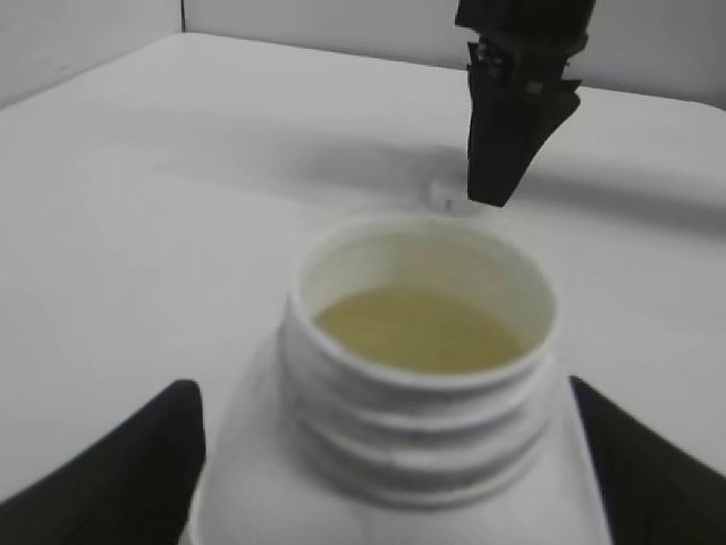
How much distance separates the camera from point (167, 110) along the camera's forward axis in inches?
15.91

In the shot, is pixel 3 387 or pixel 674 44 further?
pixel 674 44

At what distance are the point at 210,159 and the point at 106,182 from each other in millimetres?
61

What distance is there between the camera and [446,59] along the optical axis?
1.901 ft

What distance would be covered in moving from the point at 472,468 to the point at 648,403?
2.91 inches

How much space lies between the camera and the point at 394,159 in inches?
14.27

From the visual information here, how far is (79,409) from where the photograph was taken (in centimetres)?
17.5

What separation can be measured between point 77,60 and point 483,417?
0.465 meters

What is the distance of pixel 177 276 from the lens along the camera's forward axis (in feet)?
0.767

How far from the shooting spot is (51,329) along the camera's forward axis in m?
0.202

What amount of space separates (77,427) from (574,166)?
1.045ft

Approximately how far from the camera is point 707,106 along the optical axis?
1.634ft

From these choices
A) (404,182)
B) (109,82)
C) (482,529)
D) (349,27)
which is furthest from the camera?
(349,27)

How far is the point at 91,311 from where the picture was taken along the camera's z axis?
21.1cm

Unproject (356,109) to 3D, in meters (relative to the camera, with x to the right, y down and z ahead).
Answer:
(-0.005, -0.113, 0.437)

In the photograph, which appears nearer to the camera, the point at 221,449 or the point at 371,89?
the point at 221,449

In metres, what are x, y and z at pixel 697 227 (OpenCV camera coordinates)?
(0.183, -0.014, 0.308)

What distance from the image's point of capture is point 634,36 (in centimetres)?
52.2

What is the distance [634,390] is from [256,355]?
0.447 ft

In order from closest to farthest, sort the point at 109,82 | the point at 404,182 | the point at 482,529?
the point at 482,529 < the point at 404,182 < the point at 109,82

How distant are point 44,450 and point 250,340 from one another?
71mm

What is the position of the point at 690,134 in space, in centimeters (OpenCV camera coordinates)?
(25.2, -9.2, 43.4)
